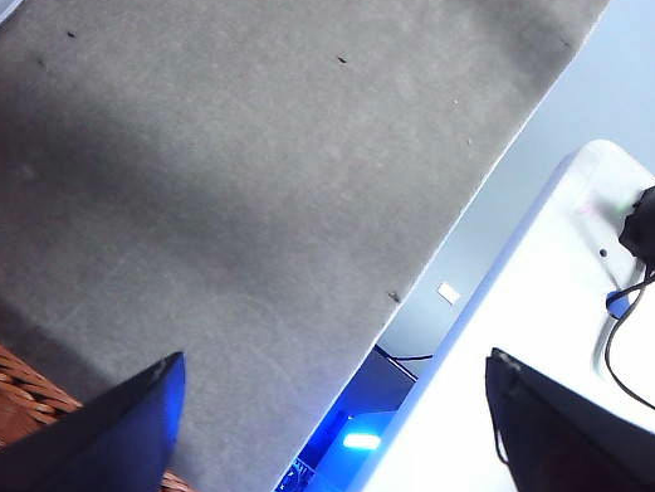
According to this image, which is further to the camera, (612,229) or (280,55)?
(612,229)

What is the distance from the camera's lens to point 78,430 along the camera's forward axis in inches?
3.05

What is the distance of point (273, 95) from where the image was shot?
1.215 ft

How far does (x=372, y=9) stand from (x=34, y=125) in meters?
0.233

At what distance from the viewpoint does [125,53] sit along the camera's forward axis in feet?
1.149

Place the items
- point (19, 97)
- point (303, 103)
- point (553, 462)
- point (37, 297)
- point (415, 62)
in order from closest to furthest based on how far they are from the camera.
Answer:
point (553, 462), point (37, 297), point (19, 97), point (303, 103), point (415, 62)

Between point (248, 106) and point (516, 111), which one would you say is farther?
point (516, 111)

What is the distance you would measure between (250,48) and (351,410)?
0.320m

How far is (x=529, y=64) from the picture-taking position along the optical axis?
0.432 meters

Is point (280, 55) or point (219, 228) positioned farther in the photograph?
point (280, 55)

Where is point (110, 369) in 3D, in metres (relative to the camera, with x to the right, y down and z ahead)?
(-0.117, 0.066, 0.310)

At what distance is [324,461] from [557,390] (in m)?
0.045

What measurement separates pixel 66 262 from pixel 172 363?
0.791 feet

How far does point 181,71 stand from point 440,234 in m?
0.195

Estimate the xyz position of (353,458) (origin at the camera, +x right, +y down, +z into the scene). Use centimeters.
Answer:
(0.5, 3.7, 9.8)

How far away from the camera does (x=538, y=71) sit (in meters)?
0.433

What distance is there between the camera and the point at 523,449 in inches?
3.73

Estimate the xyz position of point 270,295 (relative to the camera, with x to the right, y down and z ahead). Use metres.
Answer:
(-0.034, 0.029, 0.342)

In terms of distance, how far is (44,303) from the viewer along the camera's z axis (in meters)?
0.308

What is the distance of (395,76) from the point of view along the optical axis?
399 mm

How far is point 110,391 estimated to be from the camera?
0.090m

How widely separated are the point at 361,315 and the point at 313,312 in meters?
0.031

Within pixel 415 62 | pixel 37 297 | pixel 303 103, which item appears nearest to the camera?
pixel 37 297
